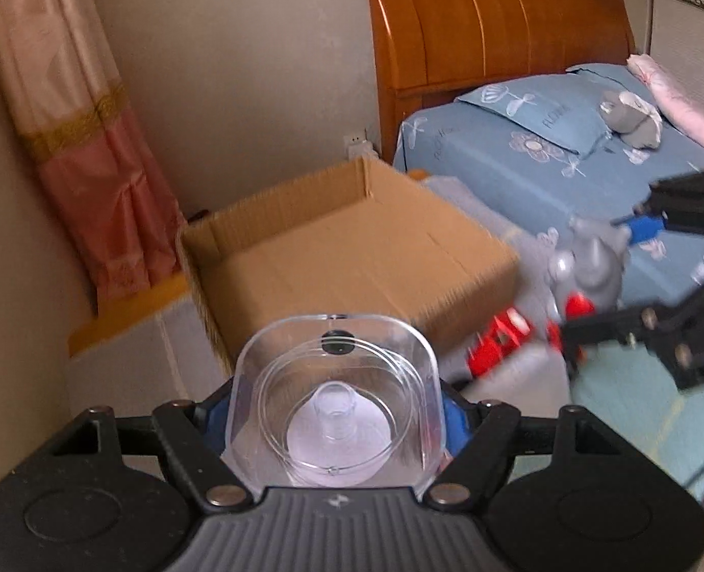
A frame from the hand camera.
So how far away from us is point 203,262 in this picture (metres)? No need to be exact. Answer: About 0.41 m.
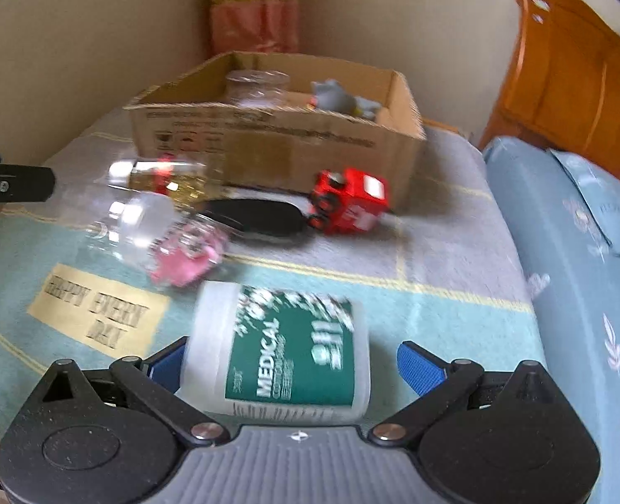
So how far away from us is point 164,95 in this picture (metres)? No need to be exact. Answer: About 0.26 m.
